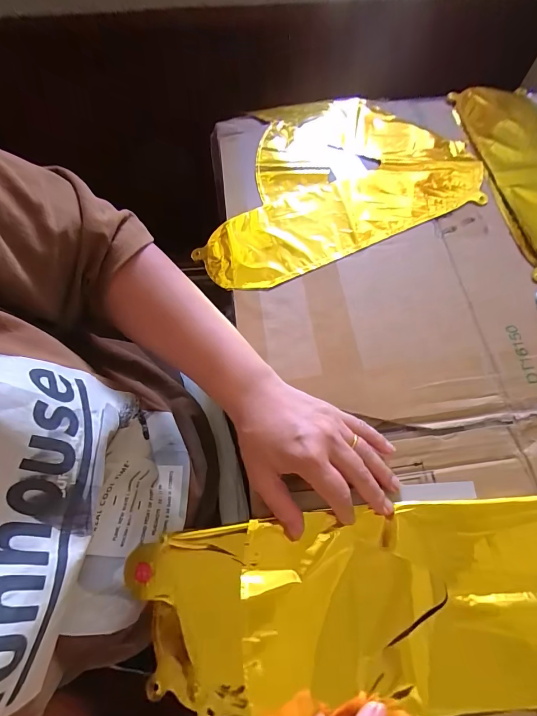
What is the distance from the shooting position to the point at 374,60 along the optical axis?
2.089 ft

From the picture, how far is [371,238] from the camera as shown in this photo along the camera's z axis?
16.10 inches

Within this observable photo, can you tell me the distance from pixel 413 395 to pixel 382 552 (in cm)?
14.1

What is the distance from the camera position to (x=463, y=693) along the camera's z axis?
238 mm

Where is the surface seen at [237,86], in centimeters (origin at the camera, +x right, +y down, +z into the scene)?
(-4.2, -37.3, 47.3)

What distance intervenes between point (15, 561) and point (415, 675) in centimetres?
27.6

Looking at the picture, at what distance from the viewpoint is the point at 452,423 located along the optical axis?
0.322 metres

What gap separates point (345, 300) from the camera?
0.373 metres

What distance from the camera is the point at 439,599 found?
0.262 meters

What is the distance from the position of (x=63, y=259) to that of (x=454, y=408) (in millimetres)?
356

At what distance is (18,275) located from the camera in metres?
0.225

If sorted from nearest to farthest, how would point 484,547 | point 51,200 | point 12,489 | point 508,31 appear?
point 12,489, point 51,200, point 484,547, point 508,31

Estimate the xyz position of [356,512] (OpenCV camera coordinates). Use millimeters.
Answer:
(75, 131, 291)

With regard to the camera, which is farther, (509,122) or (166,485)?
(509,122)

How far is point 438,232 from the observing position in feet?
1.337

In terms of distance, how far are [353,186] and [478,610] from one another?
454 mm

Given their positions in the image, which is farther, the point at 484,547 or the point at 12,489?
the point at 484,547

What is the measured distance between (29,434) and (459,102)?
2.264 feet

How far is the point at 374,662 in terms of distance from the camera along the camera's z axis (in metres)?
0.252

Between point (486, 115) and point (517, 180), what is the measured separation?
13.1 cm

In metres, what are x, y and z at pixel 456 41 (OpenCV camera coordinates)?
(0.401, -0.676, 0.736)

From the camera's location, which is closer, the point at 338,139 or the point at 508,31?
the point at 338,139

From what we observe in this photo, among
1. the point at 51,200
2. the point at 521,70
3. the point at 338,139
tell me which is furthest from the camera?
the point at 521,70
